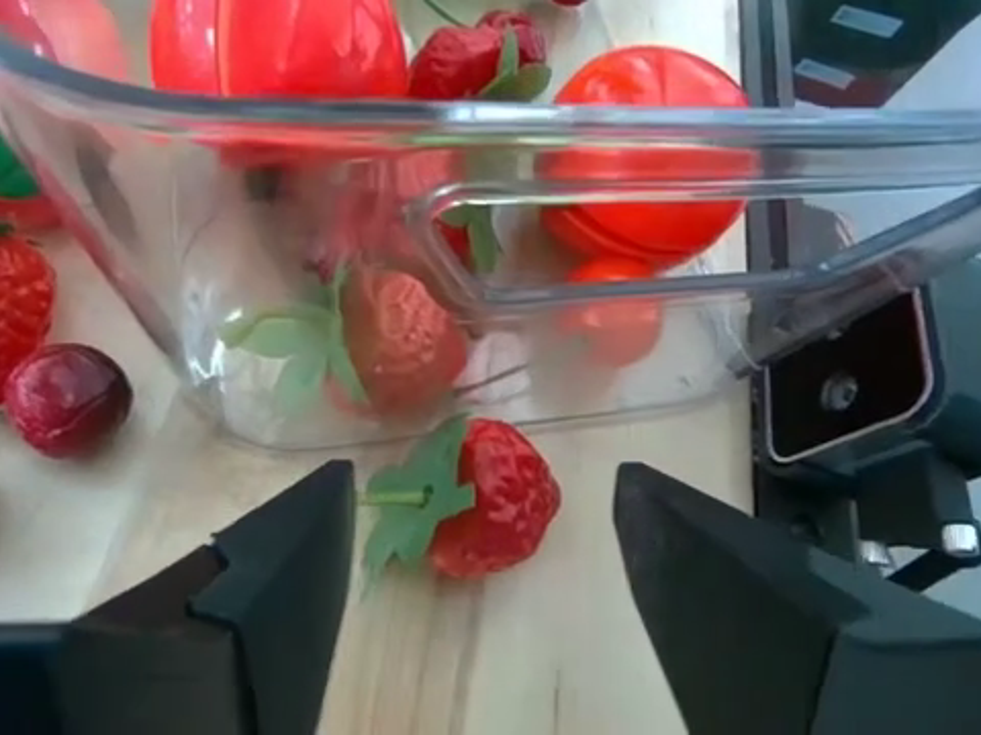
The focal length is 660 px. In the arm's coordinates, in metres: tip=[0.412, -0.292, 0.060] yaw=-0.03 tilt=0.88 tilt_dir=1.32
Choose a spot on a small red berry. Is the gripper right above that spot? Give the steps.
Small red berry: pixel (68, 395)
Where the gripper would land: (463, 512)
Offset right in the picture ~ -0.075 m
Offset up in the picture ~ 0.022 m
Picture right, in the arm's axes = (cos(yaw), sin(yaw)) = (cos(-0.03), sin(-0.03)) = (1.000, -0.030)
Picture up, in the arm's axes = (-sin(yaw), cos(yaw)) = (0.030, 1.000)
Move = offset right * picture right + offset up * picture up = -0.075 * (1.000, -0.030) + 0.022 * (0.030, 1.000) = (-0.074, 0.024) m
Target = tip + move = (0.412, -0.292) + (-0.074, 0.024) = (0.338, -0.268) m
Distance to move = sqrt((-0.074)**2 + 0.024**2) = 0.078 m
Lined up (within 0.02 m)? 0.078 >= 0.02, so no
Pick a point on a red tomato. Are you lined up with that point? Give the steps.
Red tomato: pixel (659, 233)
Where the gripper would land: (463, 512)
Offset right in the picture ~ 0.045 m
Offset up in the picture ~ 0.067 m
Picture right, in the arm's axes = (cos(yaw), sin(yaw)) = (cos(-0.03), sin(-0.03)) = (1.000, -0.030)
Picture up, in the arm's axes = (-sin(yaw), cos(yaw)) = (0.030, 1.000)
Move = offset right * picture right + offset up * picture up = 0.045 * (1.000, -0.030) + 0.067 * (0.030, 1.000) = (0.047, 0.066) m
Target = tip + move = (0.412, -0.292) + (0.047, 0.066) = (0.459, -0.226) m
Distance to move = sqrt(0.047**2 + 0.066**2) = 0.081 m
Lined up (within 0.02 m)? 0.081 >= 0.02, so no
